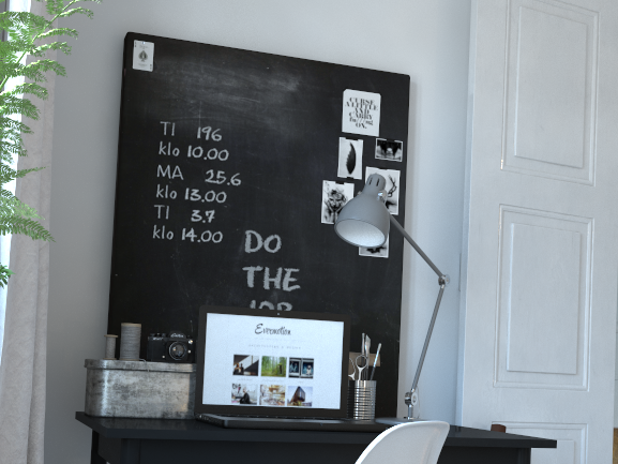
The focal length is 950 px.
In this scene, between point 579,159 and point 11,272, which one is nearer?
point 11,272

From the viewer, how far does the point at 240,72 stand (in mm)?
3040

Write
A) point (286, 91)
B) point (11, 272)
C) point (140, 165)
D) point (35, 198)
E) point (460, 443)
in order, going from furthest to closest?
point (286, 91)
point (140, 165)
point (460, 443)
point (35, 198)
point (11, 272)

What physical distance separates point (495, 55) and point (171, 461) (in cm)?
181

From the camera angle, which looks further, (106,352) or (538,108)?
(538,108)

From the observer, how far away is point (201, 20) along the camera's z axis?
308cm

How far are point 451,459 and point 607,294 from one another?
1.26 metres

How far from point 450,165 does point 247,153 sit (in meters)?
0.74

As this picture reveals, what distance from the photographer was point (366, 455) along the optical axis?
164cm

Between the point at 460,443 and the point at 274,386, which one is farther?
the point at 274,386

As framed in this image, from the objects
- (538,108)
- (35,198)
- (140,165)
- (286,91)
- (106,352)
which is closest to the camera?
(35,198)

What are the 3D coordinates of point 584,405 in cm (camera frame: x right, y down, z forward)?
(95, 60, 328)

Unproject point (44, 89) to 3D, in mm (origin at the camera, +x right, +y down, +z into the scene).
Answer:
(-308, -165, 1114)

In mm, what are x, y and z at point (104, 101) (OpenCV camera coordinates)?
(-628, -398, 2936)

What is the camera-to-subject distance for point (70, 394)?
9.15ft

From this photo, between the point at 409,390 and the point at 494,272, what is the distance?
48 centimetres

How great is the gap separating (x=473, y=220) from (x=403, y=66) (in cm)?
59

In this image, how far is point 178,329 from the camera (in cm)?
287

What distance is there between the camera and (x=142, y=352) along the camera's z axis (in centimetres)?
282

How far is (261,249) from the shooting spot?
2.99 metres

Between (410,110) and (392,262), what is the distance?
535 mm

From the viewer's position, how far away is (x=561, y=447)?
3213 mm

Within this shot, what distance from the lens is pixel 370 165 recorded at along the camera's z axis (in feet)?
10.3
